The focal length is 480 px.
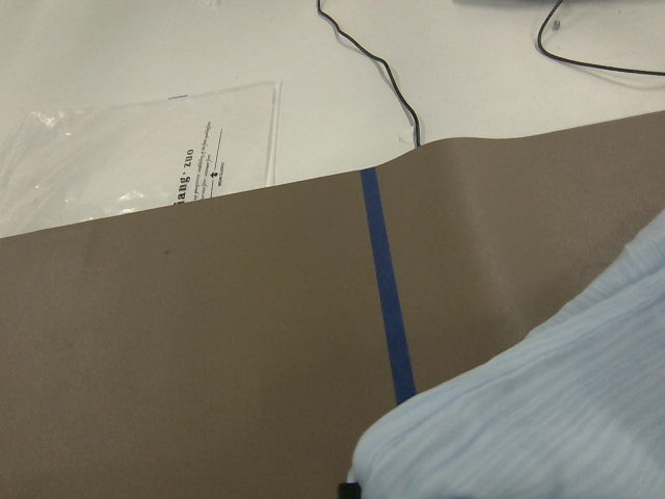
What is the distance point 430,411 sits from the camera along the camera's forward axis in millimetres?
199

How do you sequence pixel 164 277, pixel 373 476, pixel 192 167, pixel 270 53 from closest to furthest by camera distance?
pixel 373 476 → pixel 164 277 → pixel 192 167 → pixel 270 53

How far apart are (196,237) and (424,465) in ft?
0.64

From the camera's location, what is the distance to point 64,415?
0.26 meters

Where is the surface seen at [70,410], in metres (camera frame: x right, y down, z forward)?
(-0.142, 0.085, 0.261)

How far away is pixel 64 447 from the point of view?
0.818ft

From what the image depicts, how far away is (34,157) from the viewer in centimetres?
55.5

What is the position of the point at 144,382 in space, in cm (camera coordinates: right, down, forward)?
(-10.2, 7.0, 26.2)

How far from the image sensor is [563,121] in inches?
17.60

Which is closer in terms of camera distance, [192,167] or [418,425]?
[418,425]

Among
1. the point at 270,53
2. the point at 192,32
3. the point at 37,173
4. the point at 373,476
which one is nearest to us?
the point at 373,476

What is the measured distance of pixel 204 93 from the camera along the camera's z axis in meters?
0.57

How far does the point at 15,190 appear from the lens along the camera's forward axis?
1.735ft

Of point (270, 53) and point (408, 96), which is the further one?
point (270, 53)

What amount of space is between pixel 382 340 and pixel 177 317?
0.396ft

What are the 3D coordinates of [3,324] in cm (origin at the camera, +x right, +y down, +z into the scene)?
(-20.6, 4.5, 30.2)

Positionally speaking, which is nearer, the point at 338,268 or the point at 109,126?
the point at 338,268

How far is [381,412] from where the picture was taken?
229 mm

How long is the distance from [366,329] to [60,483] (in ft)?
0.56

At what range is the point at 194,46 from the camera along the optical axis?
2.061 ft

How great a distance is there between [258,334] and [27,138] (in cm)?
48.9

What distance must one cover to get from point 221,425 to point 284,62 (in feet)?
1.49
